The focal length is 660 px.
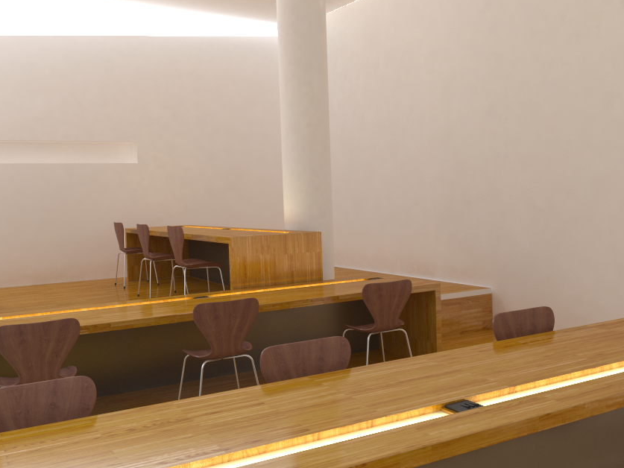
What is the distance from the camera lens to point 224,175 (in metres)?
8.65

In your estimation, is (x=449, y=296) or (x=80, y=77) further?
(x=80, y=77)

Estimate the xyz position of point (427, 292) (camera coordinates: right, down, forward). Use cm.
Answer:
(84, 43, 482)

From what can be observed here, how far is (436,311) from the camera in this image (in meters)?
4.75

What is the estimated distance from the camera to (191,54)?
8.38 meters

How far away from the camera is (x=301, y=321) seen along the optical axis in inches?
198

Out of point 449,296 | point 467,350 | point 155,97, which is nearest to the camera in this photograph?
point 467,350

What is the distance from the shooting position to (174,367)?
457 cm

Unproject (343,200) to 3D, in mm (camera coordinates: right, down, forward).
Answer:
(390, -413, 8207)

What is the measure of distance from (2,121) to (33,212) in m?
1.06

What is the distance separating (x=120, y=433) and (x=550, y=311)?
2.10 meters

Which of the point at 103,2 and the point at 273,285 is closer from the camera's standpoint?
the point at 273,285

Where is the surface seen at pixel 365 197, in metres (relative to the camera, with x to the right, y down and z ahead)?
(0.63, -0.43, 7.77)

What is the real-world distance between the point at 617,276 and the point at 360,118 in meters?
3.73

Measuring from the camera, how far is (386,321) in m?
4.27

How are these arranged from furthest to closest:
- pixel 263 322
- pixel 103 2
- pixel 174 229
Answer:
1. pixel 103 2
2. pixel 174 229
3. pixel 263 322

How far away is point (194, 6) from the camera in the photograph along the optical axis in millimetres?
7865

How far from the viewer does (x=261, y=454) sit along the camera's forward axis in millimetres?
1714

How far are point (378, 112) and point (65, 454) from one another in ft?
20.4

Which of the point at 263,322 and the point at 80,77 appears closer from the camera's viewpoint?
the point at 263,322

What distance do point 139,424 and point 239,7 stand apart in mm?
6884

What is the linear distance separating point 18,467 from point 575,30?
4.92 m

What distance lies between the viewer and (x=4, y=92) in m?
7.35
